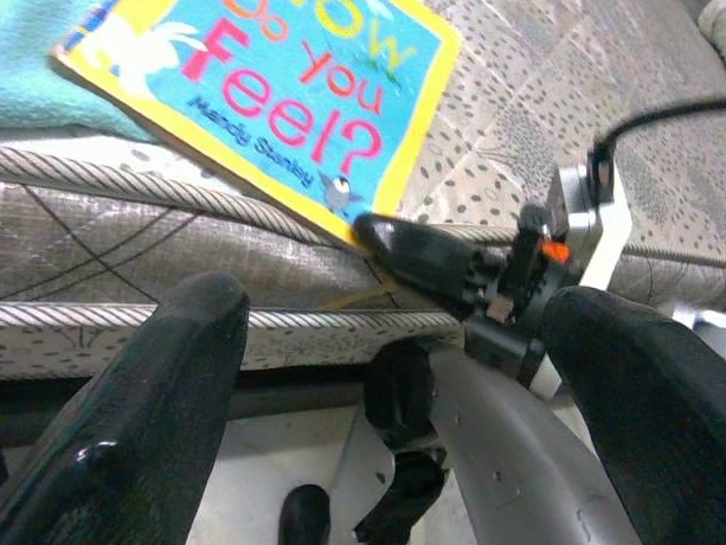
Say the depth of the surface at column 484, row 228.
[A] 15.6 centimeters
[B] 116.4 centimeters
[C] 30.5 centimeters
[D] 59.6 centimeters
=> [C] 30.5 centimeters
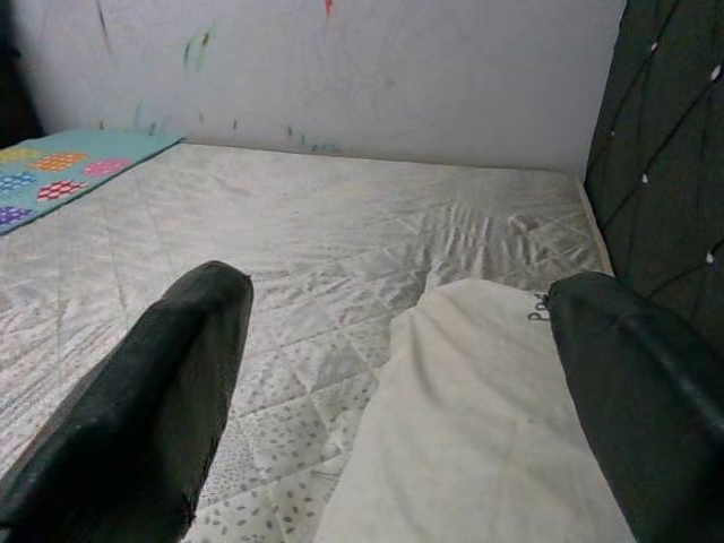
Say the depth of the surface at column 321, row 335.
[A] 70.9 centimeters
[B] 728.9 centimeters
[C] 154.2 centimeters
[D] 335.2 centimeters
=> [A] 70.9 centimeters
